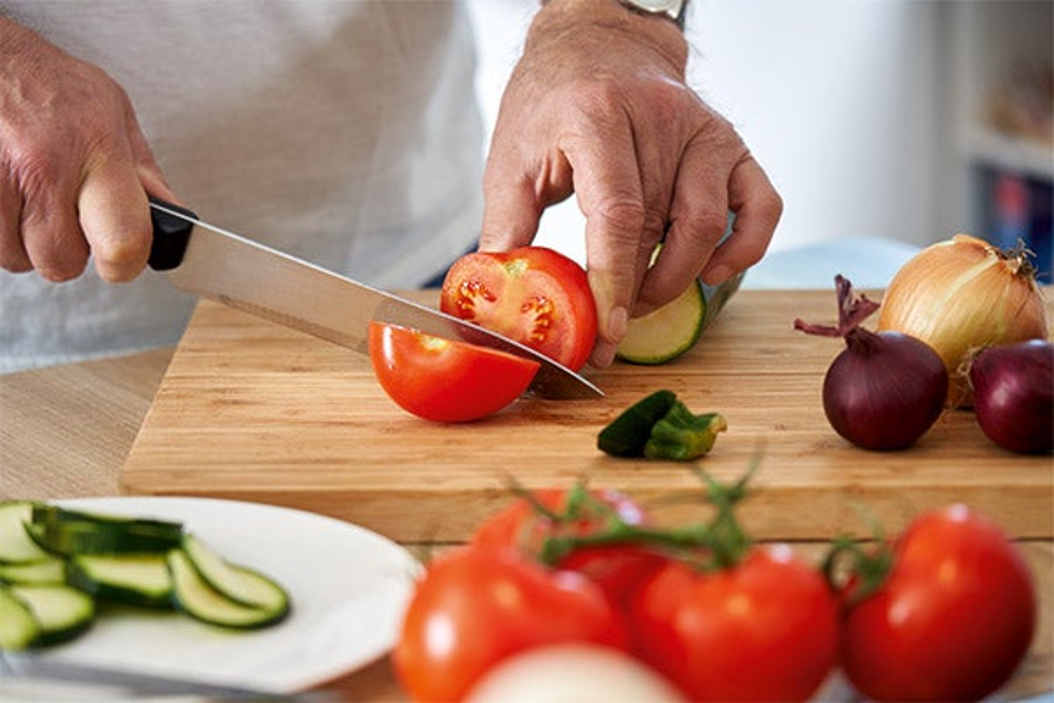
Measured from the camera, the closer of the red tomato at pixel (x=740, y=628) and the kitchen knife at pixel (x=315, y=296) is the red tomato.
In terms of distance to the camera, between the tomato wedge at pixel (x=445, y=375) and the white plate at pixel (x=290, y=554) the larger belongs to the tomato wedge.
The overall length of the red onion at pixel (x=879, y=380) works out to 8 centimetres.
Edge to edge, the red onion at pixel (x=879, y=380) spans 5 centimetres.
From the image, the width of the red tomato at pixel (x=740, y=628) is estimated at 7 centimetres.
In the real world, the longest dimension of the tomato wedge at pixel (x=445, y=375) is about 7 centimetres.
